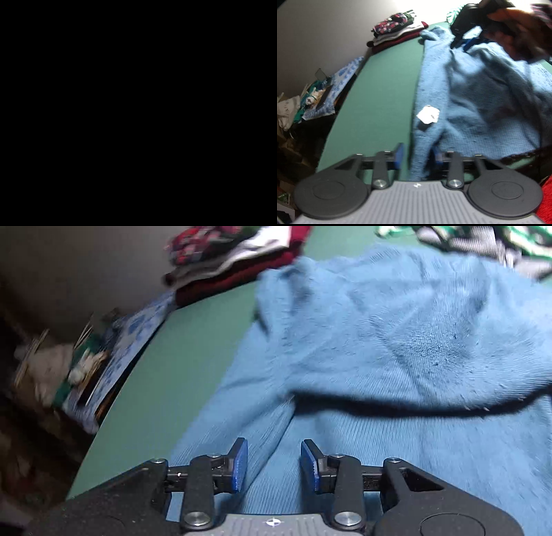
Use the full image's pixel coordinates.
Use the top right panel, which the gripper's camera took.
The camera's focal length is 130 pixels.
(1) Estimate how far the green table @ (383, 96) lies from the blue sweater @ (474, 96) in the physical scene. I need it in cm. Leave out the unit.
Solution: 20.4
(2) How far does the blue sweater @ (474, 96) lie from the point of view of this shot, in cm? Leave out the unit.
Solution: 20.8
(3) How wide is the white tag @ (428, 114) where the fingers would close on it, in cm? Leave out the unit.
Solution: 3.0
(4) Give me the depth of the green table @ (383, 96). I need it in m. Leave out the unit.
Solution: 0.299
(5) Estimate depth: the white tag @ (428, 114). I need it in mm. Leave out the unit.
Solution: 182
